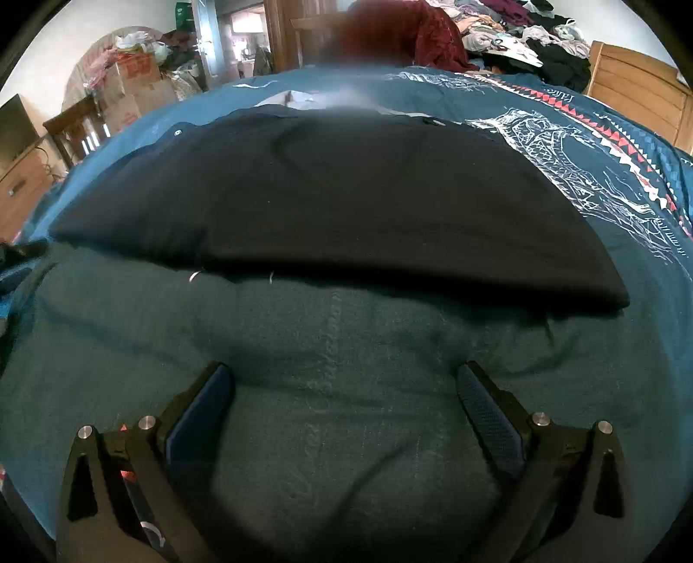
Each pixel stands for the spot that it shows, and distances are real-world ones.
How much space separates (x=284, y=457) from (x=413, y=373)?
5.3 cm

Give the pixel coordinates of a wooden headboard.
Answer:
(637, 73)

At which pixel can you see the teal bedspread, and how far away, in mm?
(346, 433), 77 mm

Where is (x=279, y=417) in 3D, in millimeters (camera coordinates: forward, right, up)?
(83, -23, -44)

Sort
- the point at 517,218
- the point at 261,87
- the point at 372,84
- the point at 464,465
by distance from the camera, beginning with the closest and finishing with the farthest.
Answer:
the point at 464,465, the point at 517,218, the point at 372,84, the point at 261,87

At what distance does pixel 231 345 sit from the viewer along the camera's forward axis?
0.10m

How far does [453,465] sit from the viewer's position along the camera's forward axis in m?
0.07

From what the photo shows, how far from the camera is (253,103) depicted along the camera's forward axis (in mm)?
387

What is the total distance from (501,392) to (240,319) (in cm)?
10.4

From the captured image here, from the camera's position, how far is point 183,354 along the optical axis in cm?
9.7

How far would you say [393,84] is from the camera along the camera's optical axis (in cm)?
44.9

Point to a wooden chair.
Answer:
[73, 129]

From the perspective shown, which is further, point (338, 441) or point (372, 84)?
point (372, 84)

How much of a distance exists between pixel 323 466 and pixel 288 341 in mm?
48

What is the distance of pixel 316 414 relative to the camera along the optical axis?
0.08 meters

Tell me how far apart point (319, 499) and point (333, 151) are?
181mm

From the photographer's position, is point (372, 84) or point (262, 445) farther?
point (372, 84)

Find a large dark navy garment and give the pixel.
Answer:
[338, 195]

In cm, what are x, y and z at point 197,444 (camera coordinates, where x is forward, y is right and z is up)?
(6.4, -4.7, -4.9)

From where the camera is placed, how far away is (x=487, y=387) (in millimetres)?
73

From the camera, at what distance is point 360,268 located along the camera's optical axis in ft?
0.35
